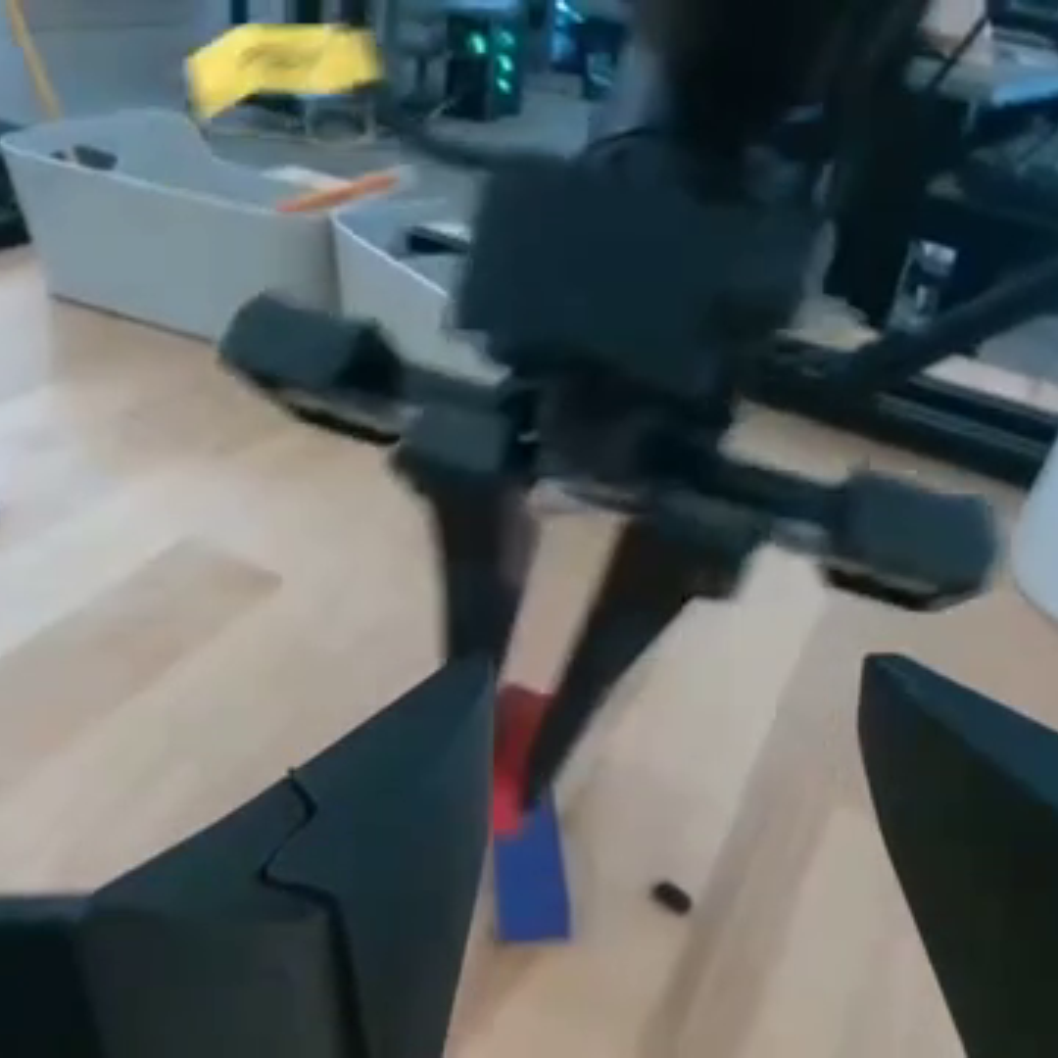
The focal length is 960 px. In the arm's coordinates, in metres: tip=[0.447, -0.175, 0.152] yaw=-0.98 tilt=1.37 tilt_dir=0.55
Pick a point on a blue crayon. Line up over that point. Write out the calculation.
Blue crayon: pixel (527, 877)
Going straight down, the gripper lands: below the picture
Offset right in the picture ~ -0.002 m
Offset up in the picture ~ 0.089 m
Picture right, in the arm's axes = (cos(yaw), sin(yaw)) = (cos(-0.98), sin(-0.98)) = (0.557, -0.830)
Picture up, in the arm's axes = (-sin(yaw), cos(yaw)) = (0.830, 0.557)
Move = offset right * picture right + offset up * picture up = -0.002 * (0.557, -0.830) + 0.089 * (0.830, 0.557) = (0.073, 0.051) m
Target = tip + move = (0.447, -0.175) + (0.073, 0.051) = (0.520, -0.124) m
Distance to move = sqrt(0.073**2 + 0.051**2) = 0.089 m
Lined up before the move (within 0.02 m)? 0.089 >= 0.02, so no
